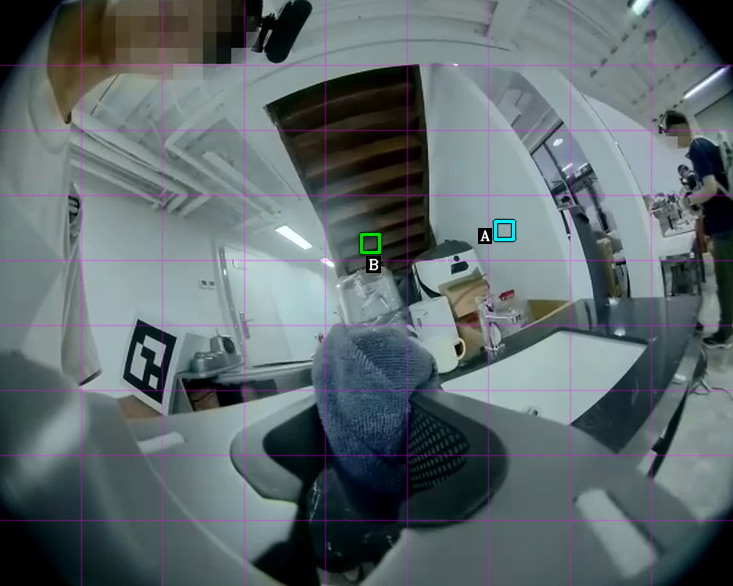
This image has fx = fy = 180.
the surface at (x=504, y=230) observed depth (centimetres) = 108
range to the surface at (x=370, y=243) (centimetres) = 237
